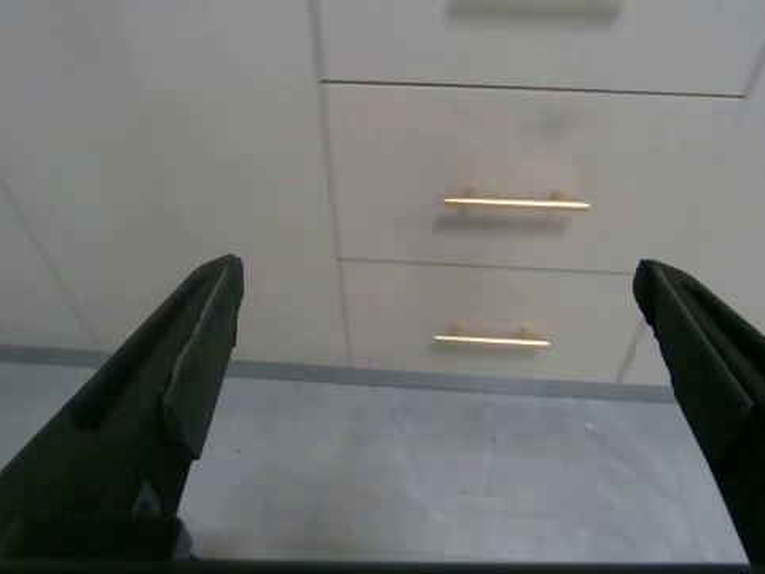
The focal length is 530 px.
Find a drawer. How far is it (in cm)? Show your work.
Location: (678, 47)
Edge pixels: (322, 47), (762, 47)
Size in pixels = 762 - 322 = 440 px
Real size ≈ 40.6 cm
Depth = focal length · real size / size in pixels = 530 · 40.6 / 440 = 48.9 cm
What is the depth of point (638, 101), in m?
0.52
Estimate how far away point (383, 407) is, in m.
0.82
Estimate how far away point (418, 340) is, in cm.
79.8
